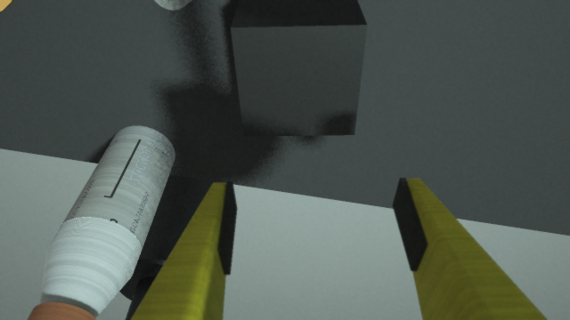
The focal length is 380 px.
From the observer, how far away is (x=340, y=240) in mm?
1419

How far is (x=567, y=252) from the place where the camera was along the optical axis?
1.45 m

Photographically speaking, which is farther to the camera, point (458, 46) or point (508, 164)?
point (508, 164)

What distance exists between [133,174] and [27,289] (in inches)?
73.67

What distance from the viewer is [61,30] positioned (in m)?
0.23

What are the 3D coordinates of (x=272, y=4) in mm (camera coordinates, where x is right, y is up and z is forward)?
(-6, 76, 185)

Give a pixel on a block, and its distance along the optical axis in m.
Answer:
(298, 66), 0.175 m

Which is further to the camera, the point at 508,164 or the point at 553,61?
the point at 508,164

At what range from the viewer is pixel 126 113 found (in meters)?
0.27

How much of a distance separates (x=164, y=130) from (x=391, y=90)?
16.1 centimetres

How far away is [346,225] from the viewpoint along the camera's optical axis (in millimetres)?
1361

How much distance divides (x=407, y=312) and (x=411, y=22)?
5.911ft

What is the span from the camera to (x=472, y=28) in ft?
0.73

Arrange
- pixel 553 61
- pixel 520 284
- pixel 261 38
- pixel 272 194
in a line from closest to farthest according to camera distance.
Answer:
pixel 261 38 → pixel 553 61 → pixel 272 194 → pixel 520 284

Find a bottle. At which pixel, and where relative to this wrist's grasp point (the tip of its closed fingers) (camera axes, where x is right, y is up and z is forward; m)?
(105, 227), offset (-0.108, -0.024, 0.065)

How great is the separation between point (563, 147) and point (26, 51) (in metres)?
0.37

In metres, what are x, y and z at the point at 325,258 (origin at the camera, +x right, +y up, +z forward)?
(0.160, -0.389, 1.493)

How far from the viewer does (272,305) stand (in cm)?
173.7

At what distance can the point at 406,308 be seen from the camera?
173.9cm
